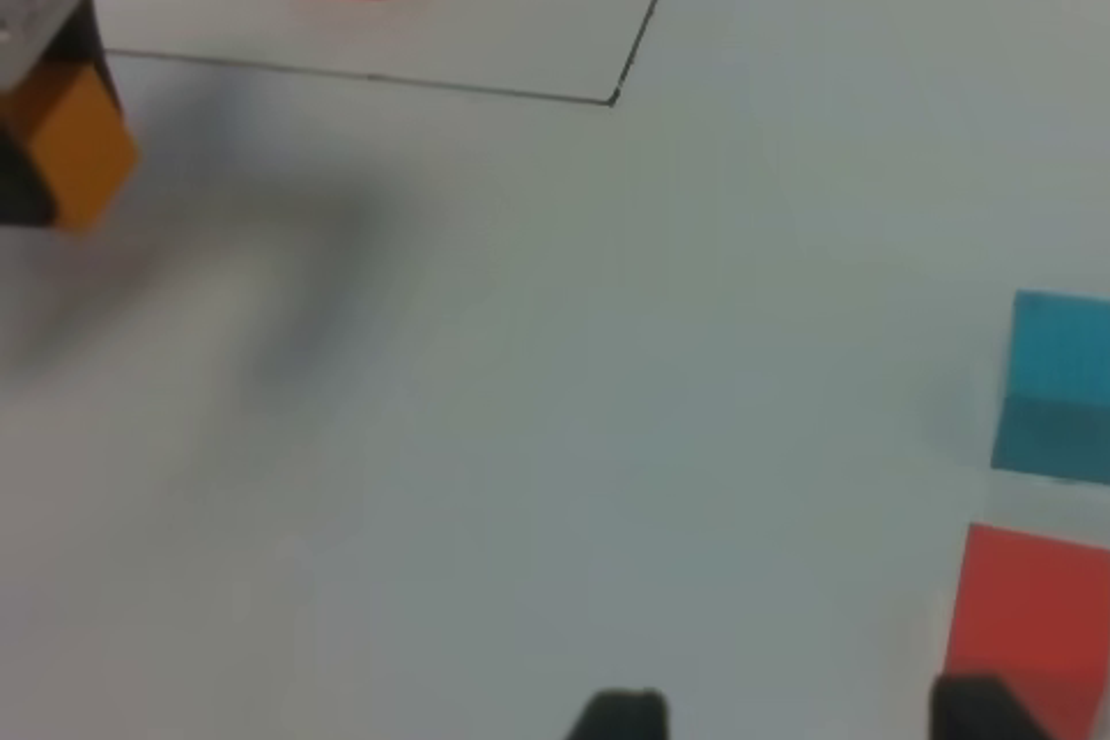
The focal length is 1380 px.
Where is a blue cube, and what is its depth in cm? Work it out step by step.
Position in the image: (1081, 350)
Endpoints: (1062, 476), (1088, 301)
Apparent span = √((1088 - 1062)² + (476 - 301)²) = 177 px
Physical span ≈ 5.4 cm
Depth = focal length · physical span / apparent span = 1380 · 5.4 / 177 = 42.1 cm
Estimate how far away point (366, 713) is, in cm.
38.1
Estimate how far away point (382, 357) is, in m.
0.461
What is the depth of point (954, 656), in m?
0.348
